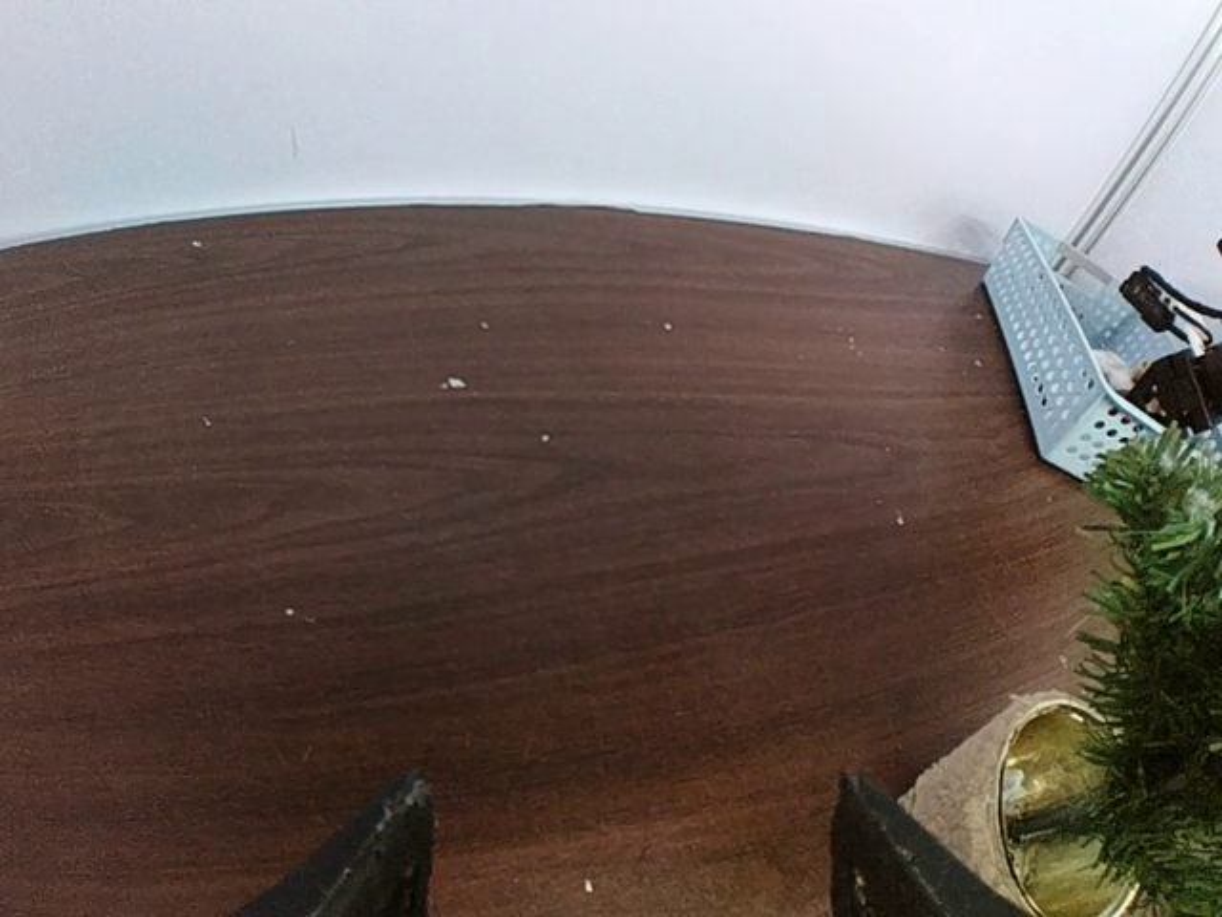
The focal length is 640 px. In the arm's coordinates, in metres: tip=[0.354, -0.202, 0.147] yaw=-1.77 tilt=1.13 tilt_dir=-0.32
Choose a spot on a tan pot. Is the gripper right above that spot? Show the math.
Tan pot: at (969, 793)
Where the gripper would land: (535, 869)
Error right in the picture ≈ 0.147 m
Error up in the picture ≈ 0.016 m
Picture right, in the arm's axes = (cos(yaw), sin(yaw)) = (cos(-1.77), sin(-1.77)) = (-0.198, -0.980)
Picture up, in the arm's axes = (-sin(yaw), cos(yaw)) = (0.980, -0.198)
Move = error right × picture right + error up × picture up = 0.147 × (-0.198, -0.980) + 0.016 × (0.980, -0.198) = (-0.013, -0.147) m
New position = tip + move = (0.354, -0.202) + (-0.013, -0.147) = (0.341, -0.349) m
Distance to move = √((-0.013)² + (-0.147)²) = 0.148 m
Lined up (within 0.02 m)? 0.148 ≥ 0.02, so no
